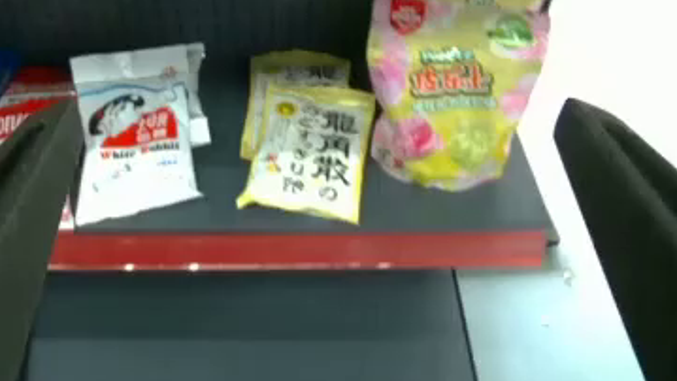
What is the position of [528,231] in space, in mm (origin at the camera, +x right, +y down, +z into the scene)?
(204, 42, 710)

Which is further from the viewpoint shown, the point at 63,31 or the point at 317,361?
the point at 317,361

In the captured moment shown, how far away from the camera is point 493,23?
0.625 meters

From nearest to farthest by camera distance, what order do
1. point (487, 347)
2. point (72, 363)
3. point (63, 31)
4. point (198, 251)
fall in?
1. point (198, 251)
2. point (63, 31)
3. point (72, 363)
4. point (487, 347)

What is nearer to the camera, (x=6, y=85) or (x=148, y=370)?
(x=6, y=85)

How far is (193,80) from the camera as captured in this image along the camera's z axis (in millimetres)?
786

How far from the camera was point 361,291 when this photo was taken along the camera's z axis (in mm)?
1125

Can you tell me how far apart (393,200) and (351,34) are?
26.0cm

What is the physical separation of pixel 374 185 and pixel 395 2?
8.13 inches

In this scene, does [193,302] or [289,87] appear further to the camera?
[193,302]

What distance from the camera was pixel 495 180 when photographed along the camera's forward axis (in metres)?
0.749

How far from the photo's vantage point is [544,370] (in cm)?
121.8

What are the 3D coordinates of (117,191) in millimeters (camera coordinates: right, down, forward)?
(-241, 1, 671)

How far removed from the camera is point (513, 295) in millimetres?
1300

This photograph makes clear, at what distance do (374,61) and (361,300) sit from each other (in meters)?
0.564

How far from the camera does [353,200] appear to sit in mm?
690

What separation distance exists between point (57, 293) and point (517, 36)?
2.844 feet

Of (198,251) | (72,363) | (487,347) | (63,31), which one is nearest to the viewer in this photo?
(198,251)

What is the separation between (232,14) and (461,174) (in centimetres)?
35.6

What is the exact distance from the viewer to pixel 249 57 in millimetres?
857

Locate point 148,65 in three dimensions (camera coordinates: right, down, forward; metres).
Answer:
(-0.237, -0.156, 0.756)

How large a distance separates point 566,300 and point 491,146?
0.723m

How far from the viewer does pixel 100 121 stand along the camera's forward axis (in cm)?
70.0
